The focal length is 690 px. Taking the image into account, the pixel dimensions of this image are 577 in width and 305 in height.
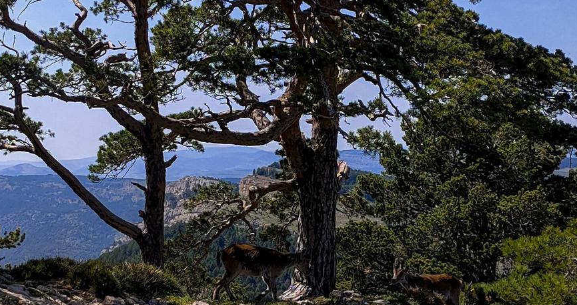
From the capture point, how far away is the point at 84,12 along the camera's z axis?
22137mm

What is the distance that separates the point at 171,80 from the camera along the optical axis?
57.5 ft

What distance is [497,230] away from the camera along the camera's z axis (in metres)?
31.5

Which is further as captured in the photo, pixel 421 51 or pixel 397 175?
pixel 397 175

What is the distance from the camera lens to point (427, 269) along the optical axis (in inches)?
1326

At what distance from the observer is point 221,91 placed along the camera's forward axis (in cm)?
1840

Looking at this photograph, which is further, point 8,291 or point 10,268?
point 10,268

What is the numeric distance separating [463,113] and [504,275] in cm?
1747

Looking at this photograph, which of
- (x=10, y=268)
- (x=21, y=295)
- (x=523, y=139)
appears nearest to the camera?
(x=21, y=295)

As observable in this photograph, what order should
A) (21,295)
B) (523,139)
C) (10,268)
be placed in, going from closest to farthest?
(21,295), (10,268), (523,139)

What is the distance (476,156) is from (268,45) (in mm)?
20573

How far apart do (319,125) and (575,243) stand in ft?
27.9

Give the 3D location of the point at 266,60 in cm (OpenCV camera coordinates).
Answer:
(-51, -216, 1670)

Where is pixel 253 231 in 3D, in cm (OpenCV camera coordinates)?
(-144, 327, 2821)

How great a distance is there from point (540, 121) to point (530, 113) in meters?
0.69

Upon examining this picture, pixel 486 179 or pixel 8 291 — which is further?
pixel 486 179

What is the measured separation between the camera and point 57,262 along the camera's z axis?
19.0m

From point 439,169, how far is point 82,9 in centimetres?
2052

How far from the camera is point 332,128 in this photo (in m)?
21.6

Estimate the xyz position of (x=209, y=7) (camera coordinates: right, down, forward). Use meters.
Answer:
(-2.06, -3.75, 18.39)

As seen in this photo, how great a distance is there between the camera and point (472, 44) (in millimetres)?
18314

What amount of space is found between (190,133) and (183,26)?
408cm

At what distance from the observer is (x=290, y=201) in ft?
95.5
